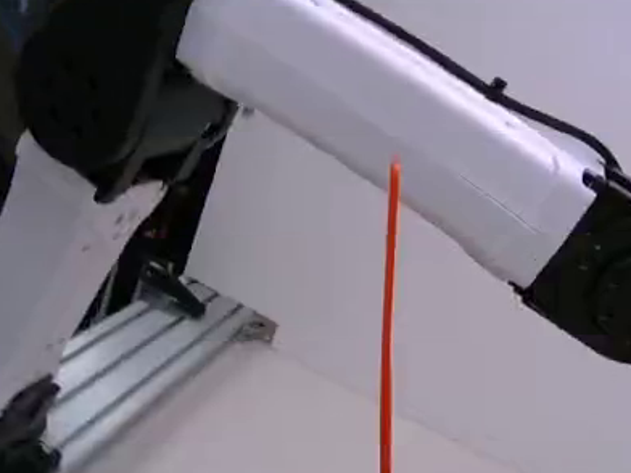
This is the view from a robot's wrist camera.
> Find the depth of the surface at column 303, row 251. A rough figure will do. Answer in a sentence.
The camera is separated from the surface at column 303, row 251 by 34 in.
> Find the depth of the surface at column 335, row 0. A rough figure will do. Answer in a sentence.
The camera is separated from the surface at column 335, row 0 by 11 in.
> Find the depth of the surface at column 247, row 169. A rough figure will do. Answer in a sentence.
The camera is separated from the surface at column 247, row 169 by 34 in.
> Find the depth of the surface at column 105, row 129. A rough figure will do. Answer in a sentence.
The camera is separated from the surface at column 105, row 129 by 11 in.
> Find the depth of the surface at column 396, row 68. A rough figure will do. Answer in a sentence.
The camera is separated from the surface at column 396, row 68 by 10 in.
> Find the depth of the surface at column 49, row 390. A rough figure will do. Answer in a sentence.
The camera is separated from the surface at column 49, row 390 by 17 in.
